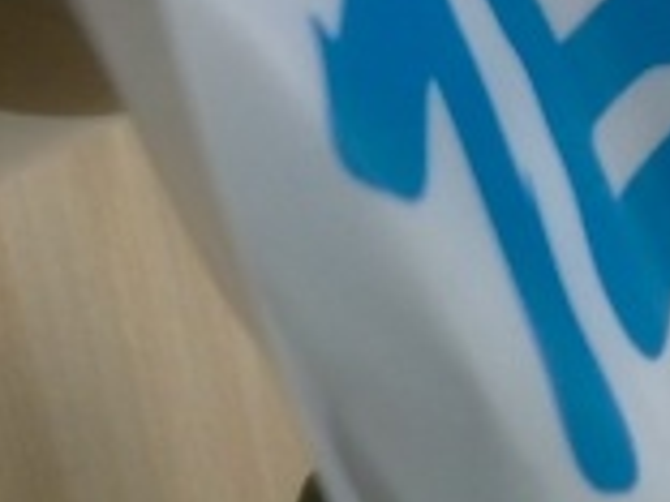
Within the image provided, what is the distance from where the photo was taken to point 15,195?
171 millimetres

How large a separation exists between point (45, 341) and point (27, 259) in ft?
0.046

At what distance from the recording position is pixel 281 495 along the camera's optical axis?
195mm

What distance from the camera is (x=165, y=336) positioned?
185 millimetres

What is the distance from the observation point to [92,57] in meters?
0.075

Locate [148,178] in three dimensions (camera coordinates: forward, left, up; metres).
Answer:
(0.193, 0.035, 0.014)

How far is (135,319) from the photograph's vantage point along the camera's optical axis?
18.1 cm

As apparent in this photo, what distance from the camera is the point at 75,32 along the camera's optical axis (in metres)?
0.063

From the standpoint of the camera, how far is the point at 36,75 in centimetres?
7.7

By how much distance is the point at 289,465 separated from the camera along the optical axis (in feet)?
0.652

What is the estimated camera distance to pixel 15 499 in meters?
0.156

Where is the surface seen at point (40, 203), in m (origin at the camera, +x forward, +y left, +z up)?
(0.174, 0.049, 0.008)

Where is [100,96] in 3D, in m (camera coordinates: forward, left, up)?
(0.081, 0.018, 0.013)
